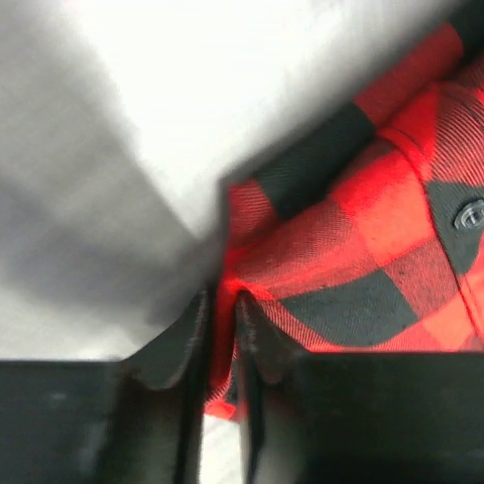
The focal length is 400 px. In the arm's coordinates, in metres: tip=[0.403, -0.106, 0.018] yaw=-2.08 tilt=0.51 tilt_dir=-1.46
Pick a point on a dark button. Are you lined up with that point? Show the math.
Dark button: at (471, 213)
Going straight down, the gripper lands at: (220, 288)
Gap right in the image ≈ 0.081 m
Gap up in the image ≈ 0.031 m
Image right, in the arm's axes = (cos(yaw), sin(yaw)) = (cos(-2.08), sin(-2.08)) = (-0.487, -0.873)
Image up, in the arm's axes = (-sin(yaw), cos(yaw)) = (0.873, -0.487)
Move = gap right · image right + gap up · image up = 0.081 · (-0.487, -0.873) + 0.031 · (0.873, -0.487) = (-0.012, -0.086) m
New position = tip + move = (0.403, -0.106) + (-0.012, -0.086) = (0.391, -0.192) m
Length of the move = √((-0.012)² + (-0.086)²) = 0.087 m
Lined up (within 0.02 m)? 0.087 ≥ 0.02, so no
